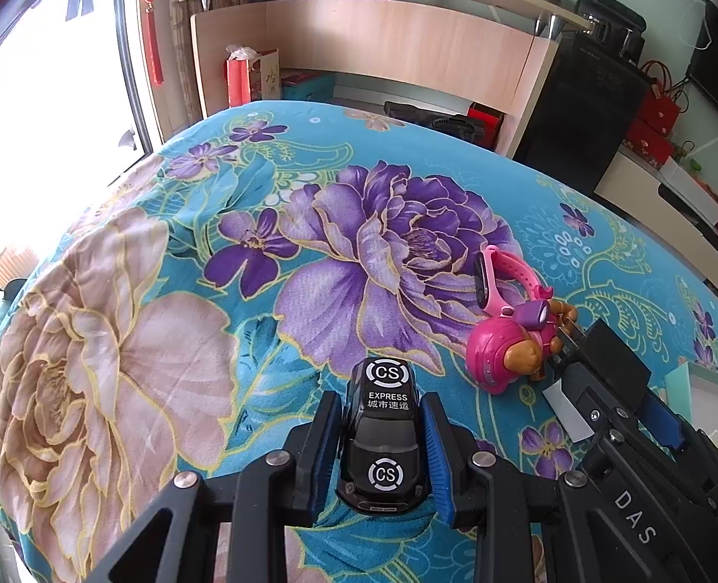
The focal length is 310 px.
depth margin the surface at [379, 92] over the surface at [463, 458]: 128 cm
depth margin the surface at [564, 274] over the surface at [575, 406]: 9 cm
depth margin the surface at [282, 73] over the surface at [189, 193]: 96 cm
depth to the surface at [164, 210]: 22 cm
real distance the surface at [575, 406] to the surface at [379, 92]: 164 cm
